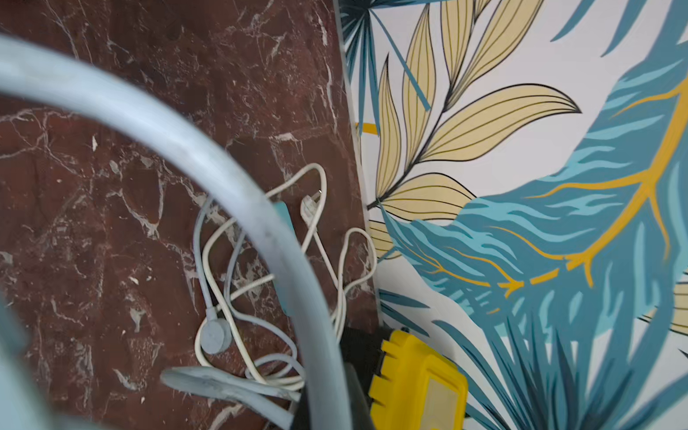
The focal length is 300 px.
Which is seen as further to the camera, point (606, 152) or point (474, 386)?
point (474, 386)

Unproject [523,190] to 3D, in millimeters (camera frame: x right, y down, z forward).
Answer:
(259, -33, 445)

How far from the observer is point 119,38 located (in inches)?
12.51

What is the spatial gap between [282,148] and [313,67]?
15.9 centimetres

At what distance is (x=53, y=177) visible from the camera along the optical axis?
0.277m

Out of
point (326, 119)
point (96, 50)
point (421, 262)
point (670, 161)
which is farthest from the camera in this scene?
point (421, 262)

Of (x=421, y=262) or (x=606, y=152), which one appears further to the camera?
(x=421, y=262)

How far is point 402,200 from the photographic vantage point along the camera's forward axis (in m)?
0.581

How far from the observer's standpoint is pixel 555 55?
394mm

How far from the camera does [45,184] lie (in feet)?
0.893

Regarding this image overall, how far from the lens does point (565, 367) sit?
44.8cm

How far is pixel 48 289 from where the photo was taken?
27.2 centimetres

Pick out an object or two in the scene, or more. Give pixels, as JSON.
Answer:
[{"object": "cord", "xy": [187, 132]}]

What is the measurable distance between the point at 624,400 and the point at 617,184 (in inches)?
10.35

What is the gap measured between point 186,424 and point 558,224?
21.21 inches

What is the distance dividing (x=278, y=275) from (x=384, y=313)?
0.622 metres

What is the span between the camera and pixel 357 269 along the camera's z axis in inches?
22.70

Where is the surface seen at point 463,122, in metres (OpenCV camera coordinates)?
(0.188, -0.138, 0.483)
